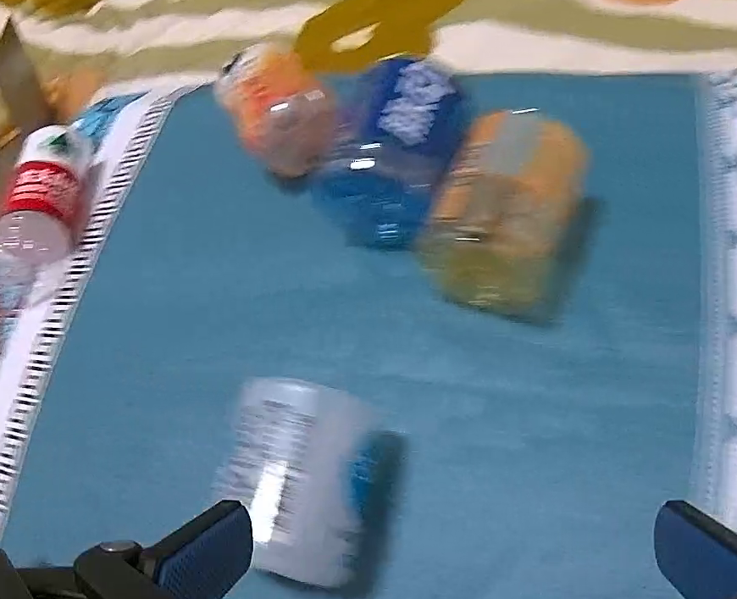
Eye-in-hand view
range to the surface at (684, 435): 227 millimeters.
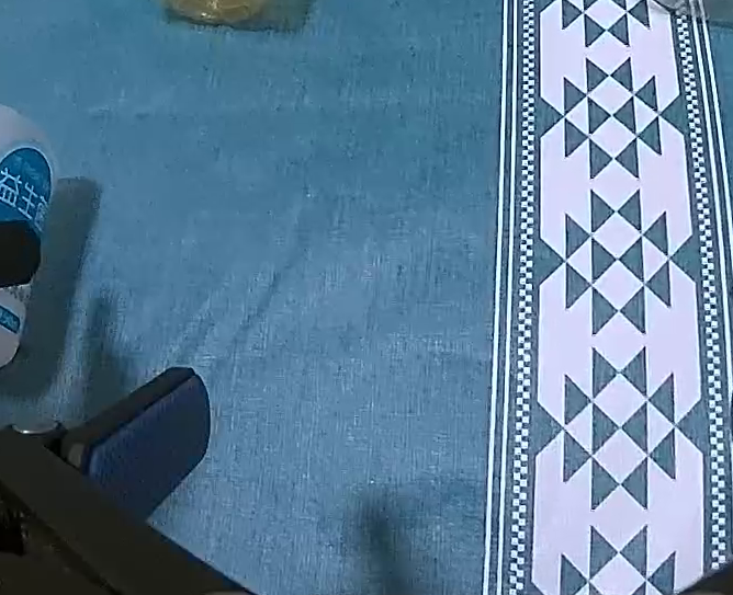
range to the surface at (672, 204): 216 millimeters.
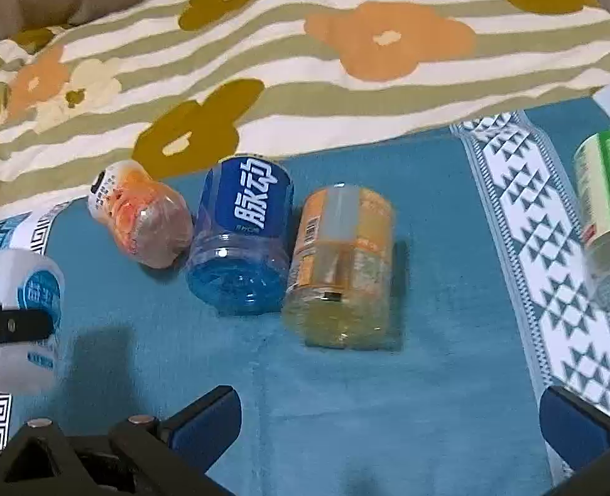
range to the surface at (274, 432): 253 millimeters.
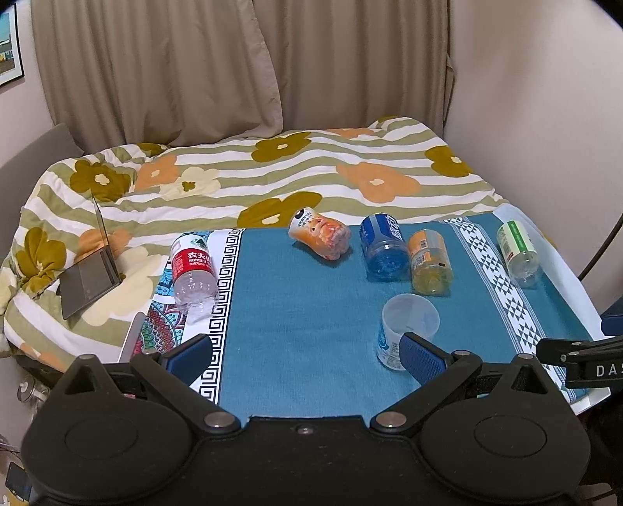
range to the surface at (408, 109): 1311 millimeters.
